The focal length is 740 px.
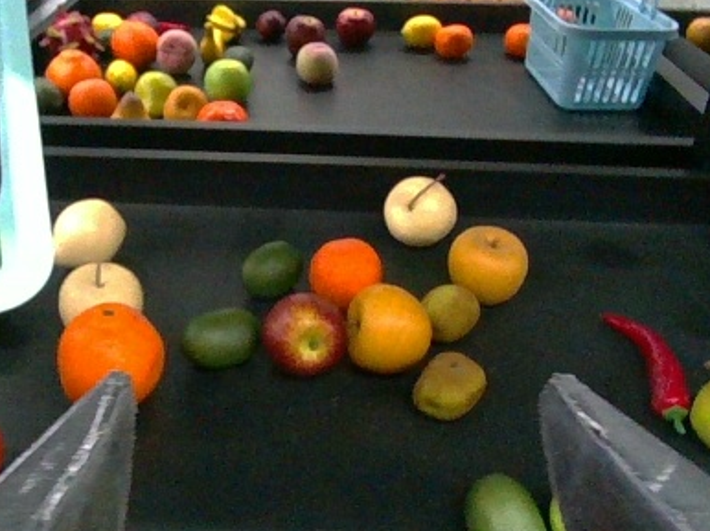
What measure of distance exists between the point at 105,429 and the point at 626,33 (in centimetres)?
143.0

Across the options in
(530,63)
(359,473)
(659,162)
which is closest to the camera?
(359,473)

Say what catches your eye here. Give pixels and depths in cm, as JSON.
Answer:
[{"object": "red apple", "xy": [306, 333], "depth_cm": 67.7}, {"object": "small blue basket", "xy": [596, 46], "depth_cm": 135.7}]

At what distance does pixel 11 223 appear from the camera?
1.147 ft

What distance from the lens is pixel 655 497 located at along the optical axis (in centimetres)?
7.9

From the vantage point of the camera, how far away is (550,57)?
1.460m

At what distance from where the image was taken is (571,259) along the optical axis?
2.996ft

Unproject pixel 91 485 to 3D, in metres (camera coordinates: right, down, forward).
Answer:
(-0.030, 0.025, 0.080)

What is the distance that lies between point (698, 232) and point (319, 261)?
516 mm

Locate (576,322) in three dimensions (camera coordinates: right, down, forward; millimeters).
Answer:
(233, 60, 811)

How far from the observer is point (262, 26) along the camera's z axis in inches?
67.43

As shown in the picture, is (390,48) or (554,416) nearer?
(554,416)

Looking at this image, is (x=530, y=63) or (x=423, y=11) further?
(x=423, y=11)

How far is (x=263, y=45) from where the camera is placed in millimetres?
1682

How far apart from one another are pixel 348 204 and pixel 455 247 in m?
0.199

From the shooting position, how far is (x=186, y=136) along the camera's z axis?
1044 mm

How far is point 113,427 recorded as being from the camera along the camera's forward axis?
3.40 inches

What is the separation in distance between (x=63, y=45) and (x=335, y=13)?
2.323 feet
